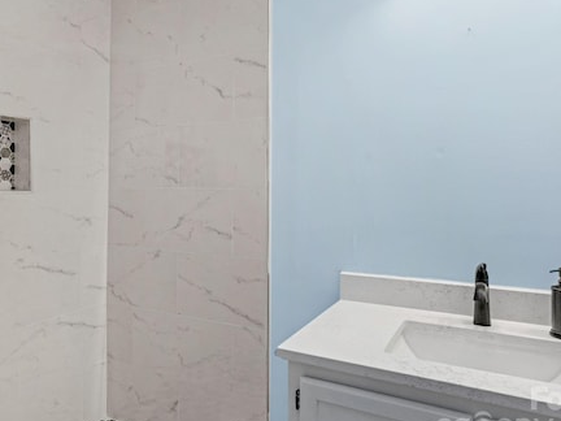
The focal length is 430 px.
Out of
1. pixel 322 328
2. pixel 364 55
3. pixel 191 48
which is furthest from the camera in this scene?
pixel 191 48

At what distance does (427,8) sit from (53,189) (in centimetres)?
172

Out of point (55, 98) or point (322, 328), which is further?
point (55, 98)

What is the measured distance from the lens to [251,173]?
1.83 m

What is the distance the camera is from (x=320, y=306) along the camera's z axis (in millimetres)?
1748

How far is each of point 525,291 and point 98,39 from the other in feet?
7.00

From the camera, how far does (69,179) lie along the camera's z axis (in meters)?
1.96

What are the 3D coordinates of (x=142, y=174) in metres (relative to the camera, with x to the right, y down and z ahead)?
(-0.69, -0.18, 2.07)

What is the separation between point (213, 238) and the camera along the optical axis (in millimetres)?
1917

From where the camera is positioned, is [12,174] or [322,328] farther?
[12,174]

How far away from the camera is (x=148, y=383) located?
211 cm

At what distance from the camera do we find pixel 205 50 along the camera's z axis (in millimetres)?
1894

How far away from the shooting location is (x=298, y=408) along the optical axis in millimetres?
1205

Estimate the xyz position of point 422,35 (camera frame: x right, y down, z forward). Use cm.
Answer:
(50, -63, 153)

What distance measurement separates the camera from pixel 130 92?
6.85 feet

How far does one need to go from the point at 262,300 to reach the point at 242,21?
1209 mm

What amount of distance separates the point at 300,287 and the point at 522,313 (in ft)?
2.50

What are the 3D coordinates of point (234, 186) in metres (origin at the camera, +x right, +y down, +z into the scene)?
(-0.21, -0.11, 1.87)

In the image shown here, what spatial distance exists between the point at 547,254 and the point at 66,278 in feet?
6.37

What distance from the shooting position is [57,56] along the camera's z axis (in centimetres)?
187

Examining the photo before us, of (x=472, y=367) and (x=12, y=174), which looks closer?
(x=472, y=367)

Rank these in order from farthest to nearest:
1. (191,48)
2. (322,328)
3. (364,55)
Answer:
1. (191,48)
2. (364,55)
3. (322,328)

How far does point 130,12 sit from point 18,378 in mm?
1781
